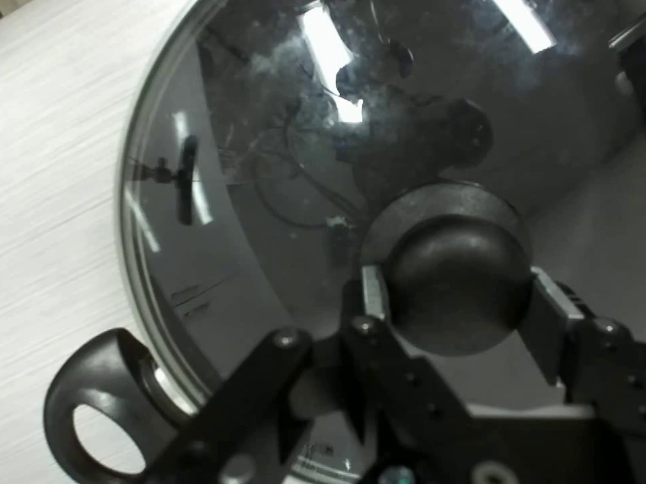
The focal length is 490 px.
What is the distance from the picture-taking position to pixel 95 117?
28.9cm

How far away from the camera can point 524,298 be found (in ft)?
0.47

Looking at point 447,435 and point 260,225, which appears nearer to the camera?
point 447,435

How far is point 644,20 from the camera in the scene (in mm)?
157

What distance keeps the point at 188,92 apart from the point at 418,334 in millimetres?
115

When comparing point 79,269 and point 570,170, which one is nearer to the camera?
point 570,170

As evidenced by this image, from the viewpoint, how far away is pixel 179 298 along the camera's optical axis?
203 mm

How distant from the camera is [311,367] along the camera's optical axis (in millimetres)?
114

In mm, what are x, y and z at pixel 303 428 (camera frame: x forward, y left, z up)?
(118, 5, -44)

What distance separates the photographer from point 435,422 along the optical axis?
0.09 metres

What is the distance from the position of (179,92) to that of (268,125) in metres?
0.03

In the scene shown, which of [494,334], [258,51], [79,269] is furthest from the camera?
[79,269]

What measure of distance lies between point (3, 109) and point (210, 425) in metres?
0.28

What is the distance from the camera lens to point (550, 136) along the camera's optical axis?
17.4 centimetres

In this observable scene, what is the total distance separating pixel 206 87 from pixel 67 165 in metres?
0.16

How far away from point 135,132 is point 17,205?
169mm

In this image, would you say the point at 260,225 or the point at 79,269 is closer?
the point at 260,225

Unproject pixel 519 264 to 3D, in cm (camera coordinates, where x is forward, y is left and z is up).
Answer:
(13.9, -5.7, -0.7)

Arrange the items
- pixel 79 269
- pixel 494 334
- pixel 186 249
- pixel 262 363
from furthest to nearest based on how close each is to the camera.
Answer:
pixel 79 269 > pixel 186 249 > pixel 494 334 > pixel 262 363

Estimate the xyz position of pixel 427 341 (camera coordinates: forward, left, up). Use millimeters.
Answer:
(148, -32, -30)

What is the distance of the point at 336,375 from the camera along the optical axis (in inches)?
4.57

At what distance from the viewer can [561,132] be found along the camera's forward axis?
173mm

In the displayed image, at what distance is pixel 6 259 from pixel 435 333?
11.23 inches
